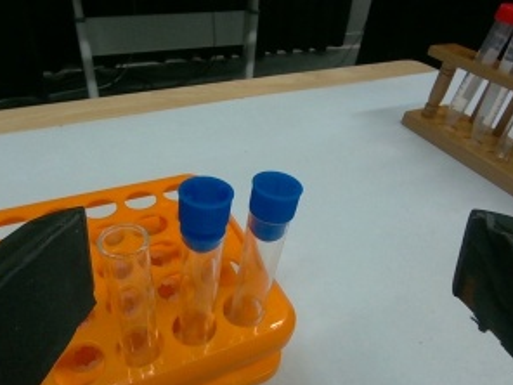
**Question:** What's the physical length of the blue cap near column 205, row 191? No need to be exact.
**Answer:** 2 centimetres.

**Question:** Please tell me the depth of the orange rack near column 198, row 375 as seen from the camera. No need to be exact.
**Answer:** 15 centimetres.

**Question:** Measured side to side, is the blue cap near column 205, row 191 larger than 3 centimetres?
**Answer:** Nope.

